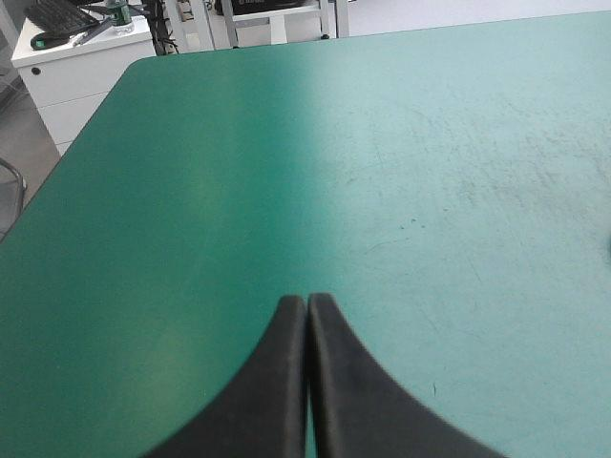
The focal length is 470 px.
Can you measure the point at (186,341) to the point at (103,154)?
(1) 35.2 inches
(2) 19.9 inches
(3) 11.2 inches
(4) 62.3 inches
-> 3
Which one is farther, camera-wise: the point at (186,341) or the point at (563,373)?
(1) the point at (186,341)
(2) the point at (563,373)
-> 1
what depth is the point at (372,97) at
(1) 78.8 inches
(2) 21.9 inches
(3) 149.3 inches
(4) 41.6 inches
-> 2
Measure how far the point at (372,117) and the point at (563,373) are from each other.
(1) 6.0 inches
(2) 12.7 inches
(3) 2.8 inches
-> 2
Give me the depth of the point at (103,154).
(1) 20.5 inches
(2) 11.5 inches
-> 1
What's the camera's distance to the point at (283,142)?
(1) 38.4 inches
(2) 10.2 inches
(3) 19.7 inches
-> 3
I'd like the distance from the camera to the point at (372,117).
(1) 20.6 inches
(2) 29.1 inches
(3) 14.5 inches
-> 1
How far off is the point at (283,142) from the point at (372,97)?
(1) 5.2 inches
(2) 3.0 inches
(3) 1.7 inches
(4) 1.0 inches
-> 1
